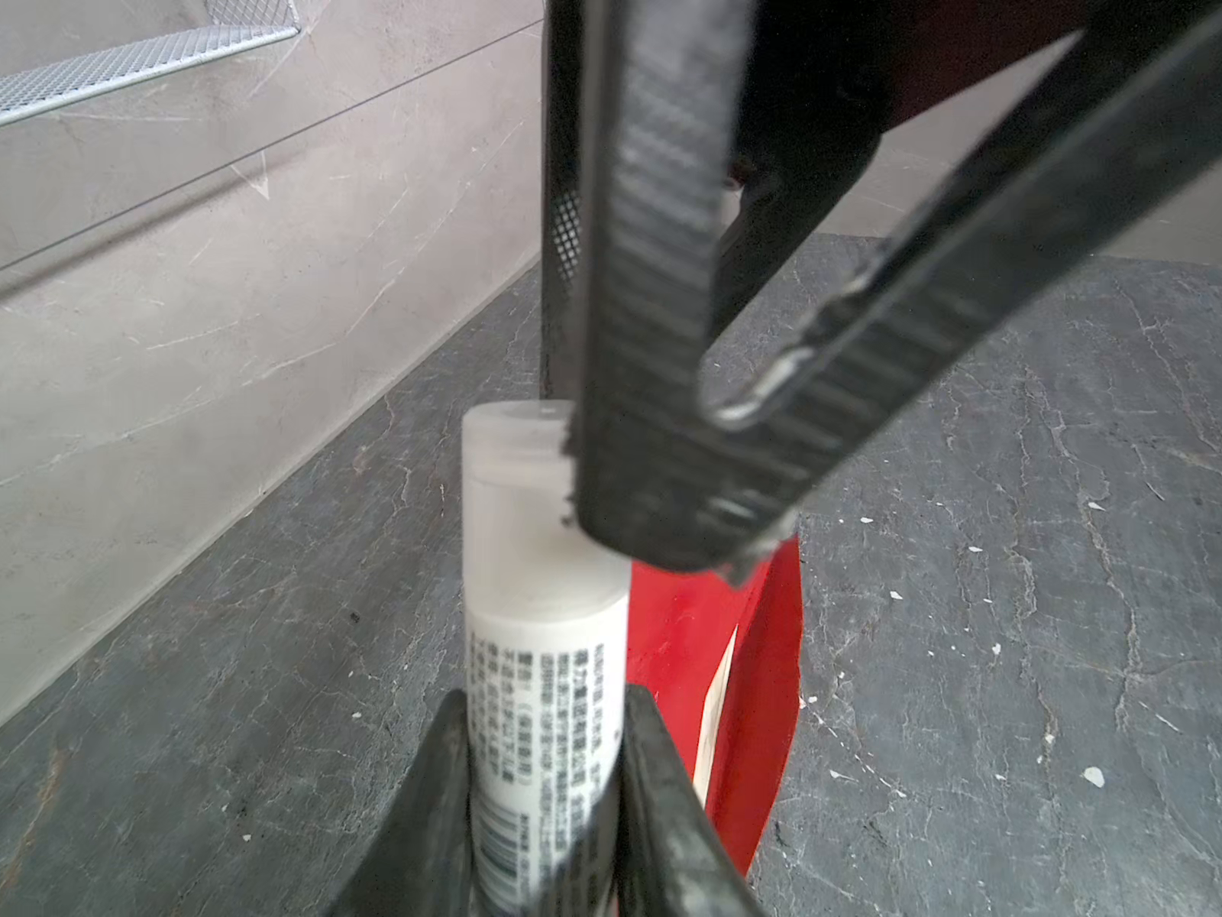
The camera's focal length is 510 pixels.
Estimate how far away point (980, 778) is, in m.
0.23
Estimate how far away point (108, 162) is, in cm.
35.2
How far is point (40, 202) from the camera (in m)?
0.33
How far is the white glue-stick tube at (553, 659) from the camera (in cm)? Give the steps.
Physical size ≈ 2.3 cm
Opposite edges: (467, 659), (625, 659)
Apparent size = 625 - 467 = 158 px
Distance from the camera = focal length · physical size / apparent size = 510 · 2.3 / 158 = 7.4 cm
